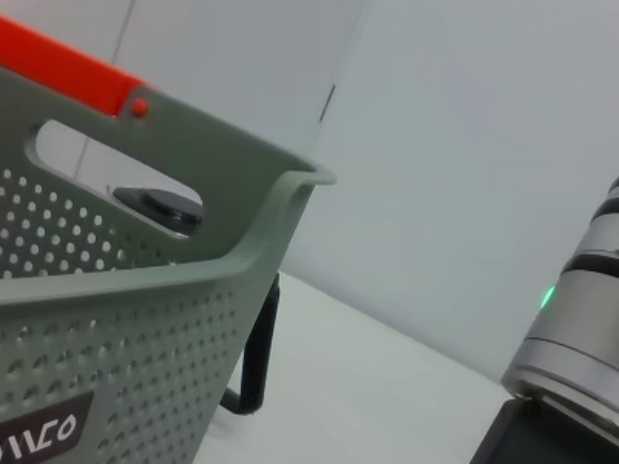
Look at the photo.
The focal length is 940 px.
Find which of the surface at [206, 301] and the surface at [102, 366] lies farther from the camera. surface at [206, 301]
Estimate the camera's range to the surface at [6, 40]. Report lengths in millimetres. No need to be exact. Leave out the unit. 499
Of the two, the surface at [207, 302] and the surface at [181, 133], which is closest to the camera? surface at [207, 302]
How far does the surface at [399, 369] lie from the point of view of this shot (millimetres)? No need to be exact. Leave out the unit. 844
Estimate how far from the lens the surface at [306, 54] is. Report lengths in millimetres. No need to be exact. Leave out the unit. 998
